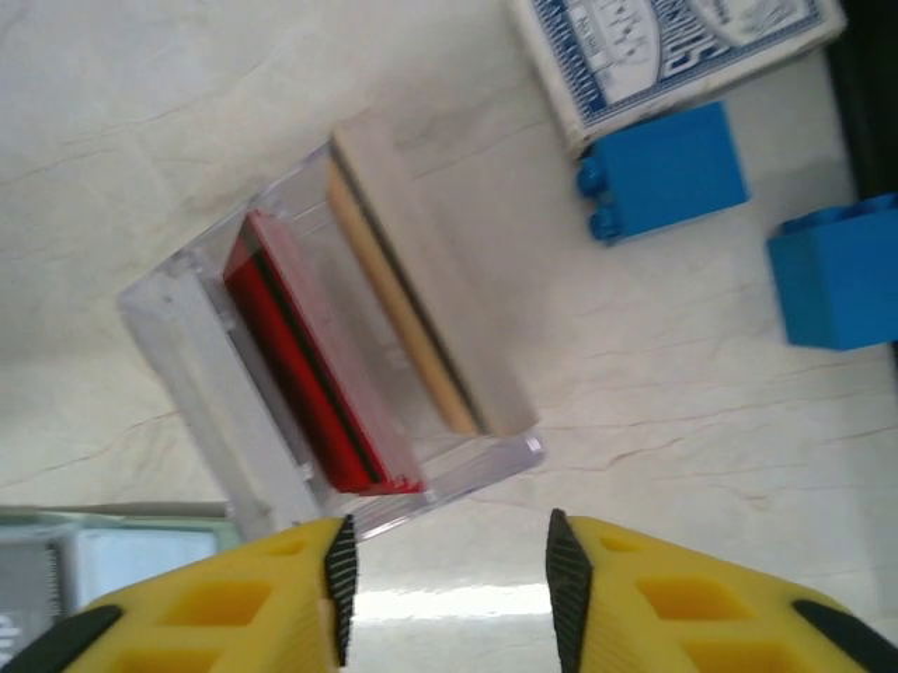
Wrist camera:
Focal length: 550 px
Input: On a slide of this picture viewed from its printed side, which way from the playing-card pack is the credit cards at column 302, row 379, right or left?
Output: left
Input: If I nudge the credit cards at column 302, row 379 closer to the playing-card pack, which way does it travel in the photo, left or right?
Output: right
